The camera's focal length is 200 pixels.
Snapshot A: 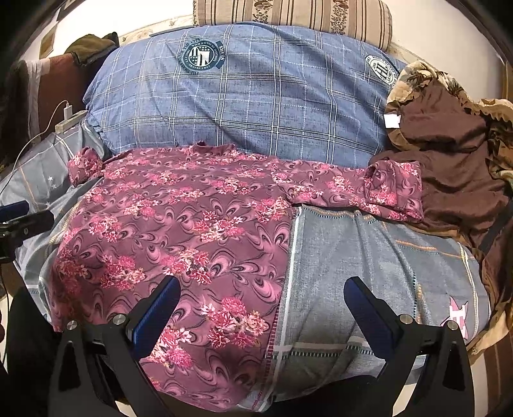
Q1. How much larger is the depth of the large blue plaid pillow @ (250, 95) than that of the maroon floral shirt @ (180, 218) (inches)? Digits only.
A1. 8.0

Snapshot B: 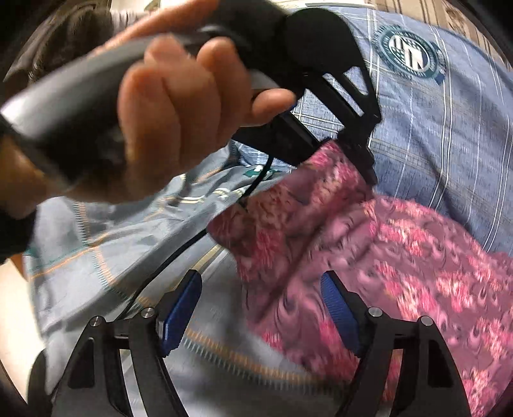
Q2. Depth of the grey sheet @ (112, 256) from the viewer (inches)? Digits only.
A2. 8.0

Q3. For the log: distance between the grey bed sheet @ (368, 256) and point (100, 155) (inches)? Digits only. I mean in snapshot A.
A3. 30.3

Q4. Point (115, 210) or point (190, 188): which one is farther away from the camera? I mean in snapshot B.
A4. point (190, 188)

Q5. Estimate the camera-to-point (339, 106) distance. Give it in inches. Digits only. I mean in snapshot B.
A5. 4.4

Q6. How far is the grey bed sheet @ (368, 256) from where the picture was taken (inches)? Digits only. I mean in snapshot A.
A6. 9.3

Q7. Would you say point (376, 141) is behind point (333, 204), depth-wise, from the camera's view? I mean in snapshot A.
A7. yes

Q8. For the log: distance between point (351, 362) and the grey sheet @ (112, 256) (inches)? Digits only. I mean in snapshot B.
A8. 11.0

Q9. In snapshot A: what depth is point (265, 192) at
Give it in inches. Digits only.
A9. 12.8

